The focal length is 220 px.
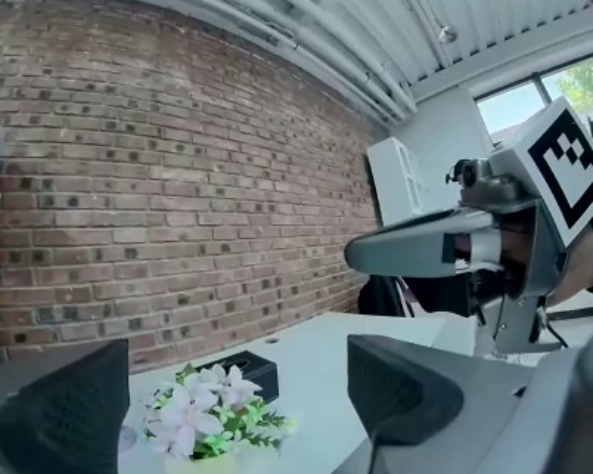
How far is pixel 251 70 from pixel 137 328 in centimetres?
147.9

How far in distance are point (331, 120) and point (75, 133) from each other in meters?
1.727

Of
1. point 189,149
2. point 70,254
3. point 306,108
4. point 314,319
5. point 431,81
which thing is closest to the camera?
point 70,254

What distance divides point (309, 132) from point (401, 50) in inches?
69.08

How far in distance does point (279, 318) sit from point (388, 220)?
4.328ft

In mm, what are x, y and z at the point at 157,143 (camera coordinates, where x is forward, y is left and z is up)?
(699, 517, 359)

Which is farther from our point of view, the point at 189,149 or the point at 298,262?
the point at 298,262

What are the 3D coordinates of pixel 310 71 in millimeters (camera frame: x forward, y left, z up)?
(1667, -176, 1401)

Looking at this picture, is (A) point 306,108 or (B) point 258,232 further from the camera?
(A) point 306,108

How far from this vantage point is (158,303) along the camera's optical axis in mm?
639

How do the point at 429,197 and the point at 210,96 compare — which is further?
the point at 429,197

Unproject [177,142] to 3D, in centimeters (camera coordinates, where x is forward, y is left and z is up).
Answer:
(76.2, 46.2, 38.3)

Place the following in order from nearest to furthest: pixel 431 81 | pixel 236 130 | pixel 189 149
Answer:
pixel 189 149 < pixel 236 130 < pixel 431 81

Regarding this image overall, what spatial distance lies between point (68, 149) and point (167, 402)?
80.3cm

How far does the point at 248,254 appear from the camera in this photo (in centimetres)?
94.1

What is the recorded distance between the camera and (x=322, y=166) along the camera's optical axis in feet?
4.847

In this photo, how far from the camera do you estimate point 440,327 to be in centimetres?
80.5

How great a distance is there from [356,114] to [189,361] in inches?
98.09

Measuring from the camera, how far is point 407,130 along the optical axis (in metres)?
2.776

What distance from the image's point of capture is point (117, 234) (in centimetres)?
56.7

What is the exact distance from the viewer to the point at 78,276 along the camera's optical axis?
46.4 centimetres

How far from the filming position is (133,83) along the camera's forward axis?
63.5 cm

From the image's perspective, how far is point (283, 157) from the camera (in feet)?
3.966
